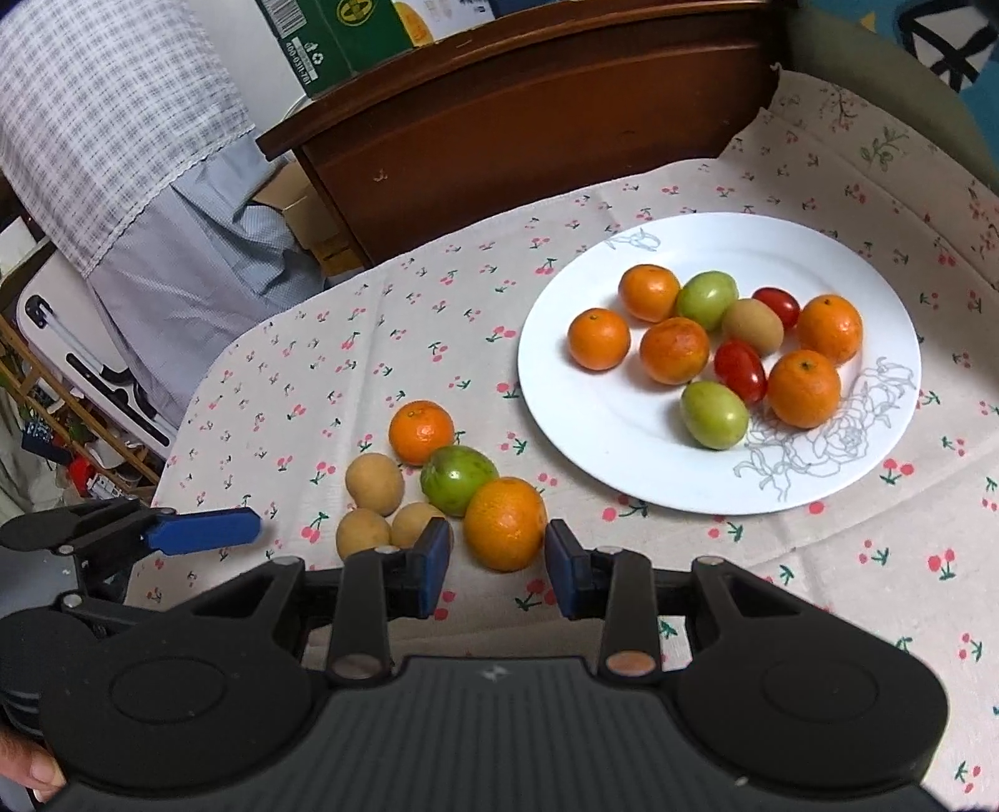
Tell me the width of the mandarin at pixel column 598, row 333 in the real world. around 30 millimeters
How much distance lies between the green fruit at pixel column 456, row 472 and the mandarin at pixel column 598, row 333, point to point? around 89 millimeters
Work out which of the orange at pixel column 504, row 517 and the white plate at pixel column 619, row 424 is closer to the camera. the orange
